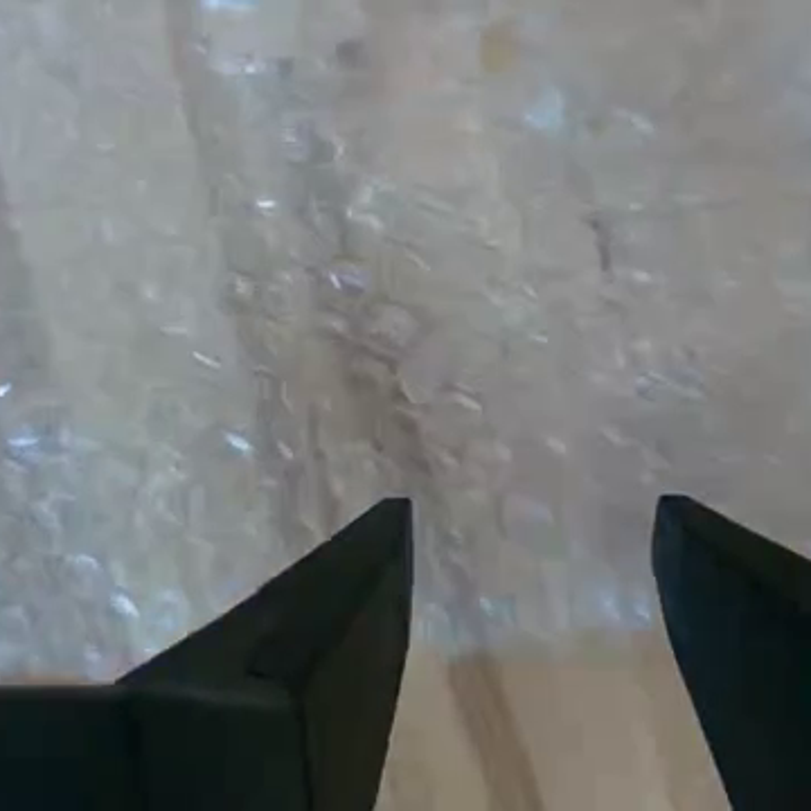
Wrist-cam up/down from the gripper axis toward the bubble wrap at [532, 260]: Up
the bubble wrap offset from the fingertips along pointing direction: 22mm
